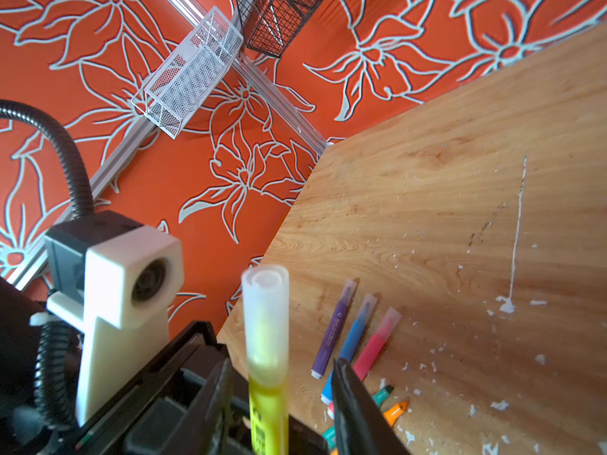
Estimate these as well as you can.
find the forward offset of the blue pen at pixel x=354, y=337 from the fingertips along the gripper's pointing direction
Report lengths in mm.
167 mm
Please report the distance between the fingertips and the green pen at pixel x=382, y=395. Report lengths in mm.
225 mm
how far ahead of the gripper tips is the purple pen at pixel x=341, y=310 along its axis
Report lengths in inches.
8.5 in
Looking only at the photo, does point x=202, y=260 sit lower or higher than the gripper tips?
Higher
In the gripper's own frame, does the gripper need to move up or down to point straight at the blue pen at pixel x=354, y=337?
Down
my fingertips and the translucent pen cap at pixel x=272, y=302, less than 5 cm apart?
Yes
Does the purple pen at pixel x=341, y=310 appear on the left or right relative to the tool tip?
Right
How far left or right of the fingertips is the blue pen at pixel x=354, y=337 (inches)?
3.6 in right
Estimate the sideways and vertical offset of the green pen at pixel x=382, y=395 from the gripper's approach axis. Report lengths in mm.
103 mm right, 174 mm down
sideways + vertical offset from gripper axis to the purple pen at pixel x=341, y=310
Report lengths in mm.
87 mm right, 180 mm down
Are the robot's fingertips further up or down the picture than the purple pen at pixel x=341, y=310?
Down
